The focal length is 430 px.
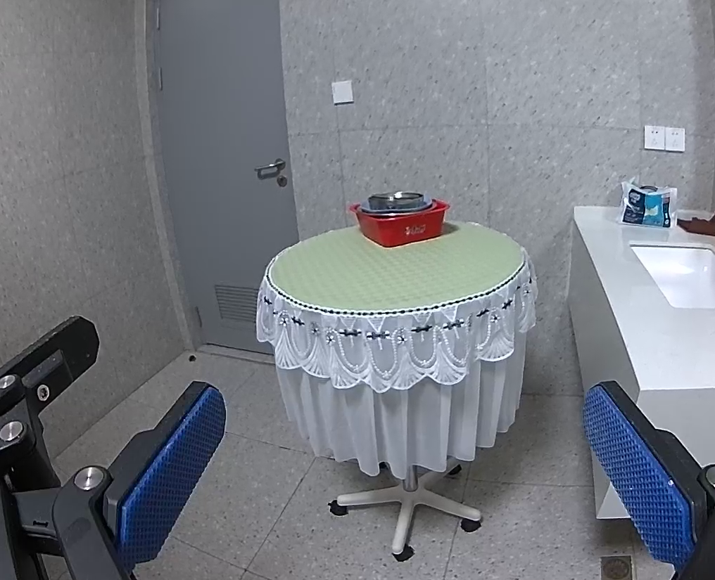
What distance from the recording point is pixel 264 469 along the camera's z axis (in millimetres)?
1569

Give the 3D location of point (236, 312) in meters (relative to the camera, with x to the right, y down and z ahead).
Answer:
(-0.683, 0.130, 2.380)

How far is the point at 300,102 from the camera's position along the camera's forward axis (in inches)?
67.33

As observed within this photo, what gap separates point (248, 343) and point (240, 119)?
1238 millimetres

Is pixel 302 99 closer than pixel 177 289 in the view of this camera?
Yes

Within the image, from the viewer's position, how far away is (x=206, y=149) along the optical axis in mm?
2040

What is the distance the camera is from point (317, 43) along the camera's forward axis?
1574mm

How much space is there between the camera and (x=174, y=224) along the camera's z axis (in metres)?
2.325

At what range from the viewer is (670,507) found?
0.061 metres

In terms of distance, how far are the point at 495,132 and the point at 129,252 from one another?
6.285ft

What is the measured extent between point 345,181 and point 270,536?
139.5 centimetres

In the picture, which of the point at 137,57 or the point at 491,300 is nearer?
the point at 491,300

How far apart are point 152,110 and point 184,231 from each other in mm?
714

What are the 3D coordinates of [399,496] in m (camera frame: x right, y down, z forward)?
(0.121, 0.666, 1.282)

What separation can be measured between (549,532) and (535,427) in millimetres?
528

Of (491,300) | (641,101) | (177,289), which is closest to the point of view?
(491,300)

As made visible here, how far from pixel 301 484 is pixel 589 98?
5.747 ft

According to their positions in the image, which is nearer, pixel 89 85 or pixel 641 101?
pixel 641 101

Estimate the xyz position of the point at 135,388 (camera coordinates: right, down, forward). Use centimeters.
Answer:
(-125.4, 56.2, 217.8)

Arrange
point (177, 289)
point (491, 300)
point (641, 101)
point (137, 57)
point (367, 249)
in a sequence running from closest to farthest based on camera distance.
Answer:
1. point (491, 300)
2. point (367, 249)
3. point (641, 101)
4. point (137, 57)
5. point (177, 289)

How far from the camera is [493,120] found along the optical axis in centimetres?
144.9

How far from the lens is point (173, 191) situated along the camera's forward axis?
2241 millimetres

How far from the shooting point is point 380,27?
1461mm
